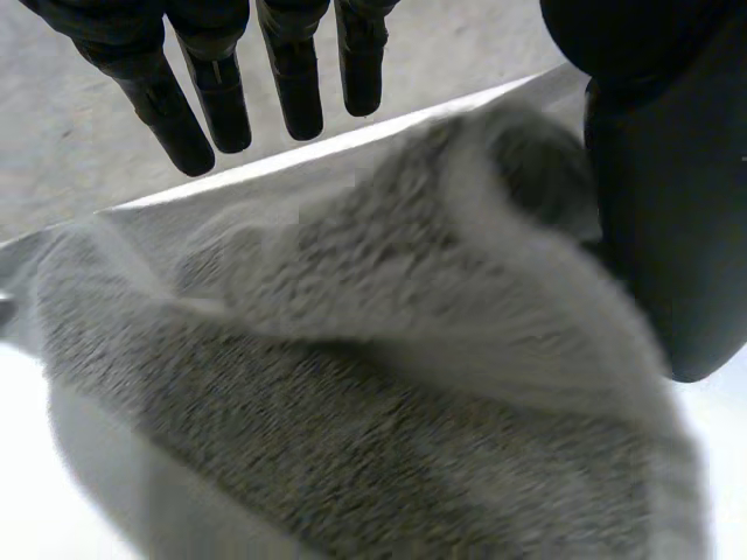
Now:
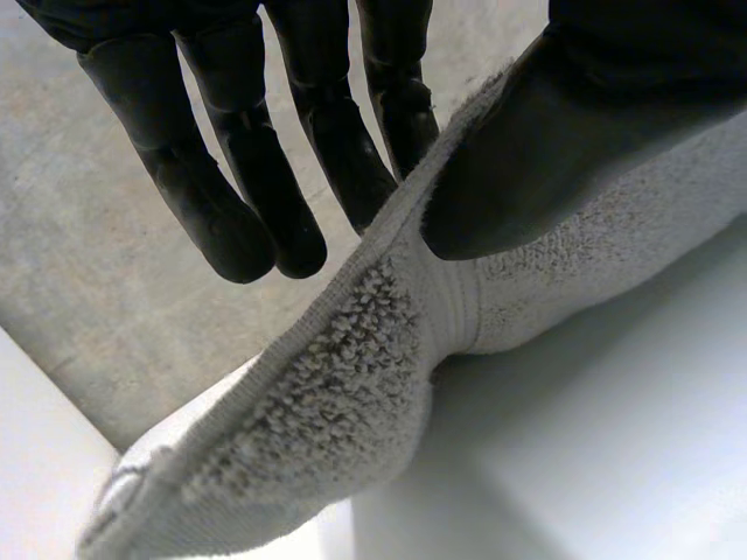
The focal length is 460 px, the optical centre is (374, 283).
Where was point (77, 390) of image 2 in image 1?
out of view
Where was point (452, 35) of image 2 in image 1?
out of view
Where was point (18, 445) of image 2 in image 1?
out of view
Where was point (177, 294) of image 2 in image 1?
out of view
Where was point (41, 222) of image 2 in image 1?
out of view
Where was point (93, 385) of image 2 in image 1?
out of view
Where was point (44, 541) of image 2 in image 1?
out of view
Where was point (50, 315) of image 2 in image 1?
out of view
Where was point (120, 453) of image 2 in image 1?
out of view
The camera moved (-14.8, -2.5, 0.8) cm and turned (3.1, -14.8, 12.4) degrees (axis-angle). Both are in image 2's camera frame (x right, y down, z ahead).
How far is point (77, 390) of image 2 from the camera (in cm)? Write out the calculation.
In image 1: out of view, so can't triangulate
Depth by eye ≈ 59.1 cm
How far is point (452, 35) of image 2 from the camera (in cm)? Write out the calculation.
In image 1: out of view, so can't triangulate
Depth by eye ≈ 66.3 cm
